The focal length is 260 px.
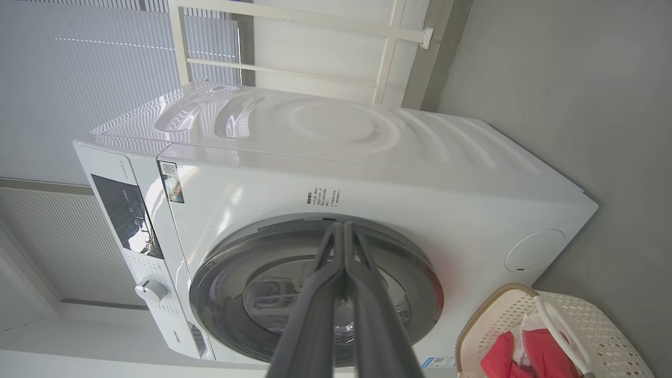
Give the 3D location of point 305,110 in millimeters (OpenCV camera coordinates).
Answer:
(-71, -230, 600)

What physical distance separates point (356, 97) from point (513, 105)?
0.760 m

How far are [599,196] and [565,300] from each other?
203 mm

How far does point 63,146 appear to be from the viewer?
133.6cm

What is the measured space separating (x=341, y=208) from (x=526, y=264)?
381 millimetres

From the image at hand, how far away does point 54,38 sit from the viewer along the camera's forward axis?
108.4 centimetres

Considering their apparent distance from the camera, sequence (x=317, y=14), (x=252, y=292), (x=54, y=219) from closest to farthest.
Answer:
(x=252, y=292) < (x=317, y=14) < (x=54, y=219)

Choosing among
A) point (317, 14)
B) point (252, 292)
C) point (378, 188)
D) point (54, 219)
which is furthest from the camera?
point (54, 219)

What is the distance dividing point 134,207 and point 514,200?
1.962 ft

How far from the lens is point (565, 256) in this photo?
49.0cm

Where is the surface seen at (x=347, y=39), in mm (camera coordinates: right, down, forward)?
(53, -758, 1142)

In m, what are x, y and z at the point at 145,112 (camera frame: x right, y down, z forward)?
(-0.351, -0.179, 0.469)

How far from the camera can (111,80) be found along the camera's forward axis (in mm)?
1206

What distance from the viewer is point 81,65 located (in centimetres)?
115.9

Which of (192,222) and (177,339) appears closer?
(192,222)

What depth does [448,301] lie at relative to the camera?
54.2 centimetres

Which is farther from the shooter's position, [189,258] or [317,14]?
[317,14]

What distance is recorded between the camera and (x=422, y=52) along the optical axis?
113.2 centimetres

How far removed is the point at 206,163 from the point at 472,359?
2.167 feet

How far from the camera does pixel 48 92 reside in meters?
1.206

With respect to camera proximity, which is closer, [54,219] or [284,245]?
[284,245]

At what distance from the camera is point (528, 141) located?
0.609 meters

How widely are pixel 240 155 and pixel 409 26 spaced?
1191mm
